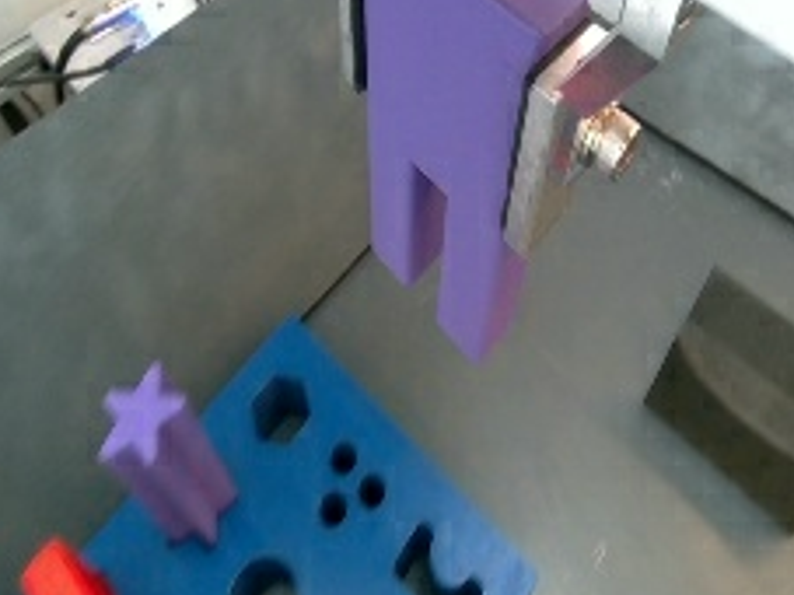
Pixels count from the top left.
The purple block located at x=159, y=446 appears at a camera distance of 28 cm.
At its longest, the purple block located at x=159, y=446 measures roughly 10 cm.
